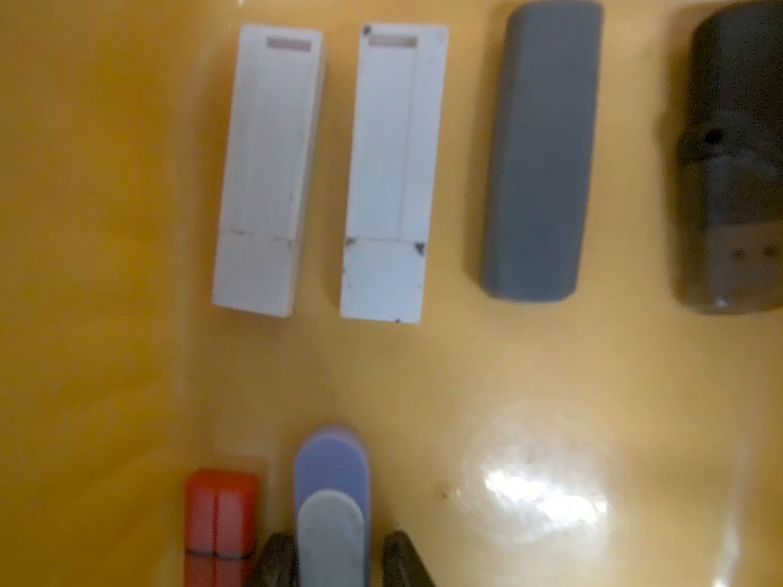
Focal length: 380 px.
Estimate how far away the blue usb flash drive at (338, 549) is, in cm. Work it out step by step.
Real size ≈ 1.6 cm
Opposite edges: (298, 549), (370, 549)
Size in the image = 370 - 298 = 72 px
Depth = focal length · real size / size in the image = 380 · 1.6 / 72 = 8.4 cm
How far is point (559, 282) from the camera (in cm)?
7.8
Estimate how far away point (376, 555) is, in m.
0.09
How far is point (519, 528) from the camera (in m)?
0.09
